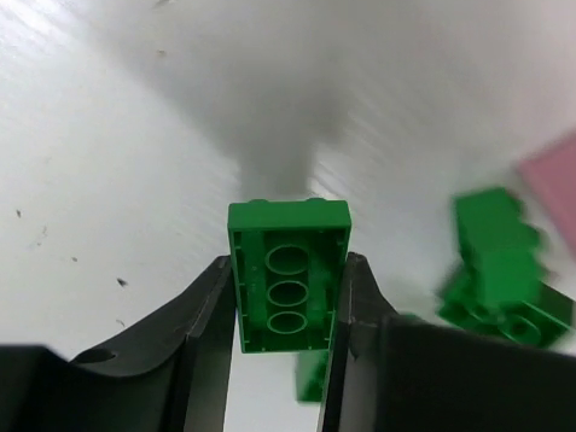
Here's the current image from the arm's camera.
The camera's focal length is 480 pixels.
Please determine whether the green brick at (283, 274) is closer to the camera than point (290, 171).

Yes

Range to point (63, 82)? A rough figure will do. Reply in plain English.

14 centimetres from the camera.

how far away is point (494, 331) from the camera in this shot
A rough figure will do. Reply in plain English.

It's roughly 21 centimetres from the lens.

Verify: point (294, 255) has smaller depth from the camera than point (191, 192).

Yes

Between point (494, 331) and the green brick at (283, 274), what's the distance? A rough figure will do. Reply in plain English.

approx 12 centimetres

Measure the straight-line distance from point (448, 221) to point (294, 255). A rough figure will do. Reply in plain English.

8 centimetres

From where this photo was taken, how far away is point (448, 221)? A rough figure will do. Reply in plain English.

Estimated at 19 centimetres.

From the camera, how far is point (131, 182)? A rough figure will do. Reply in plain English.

17 centimetres.

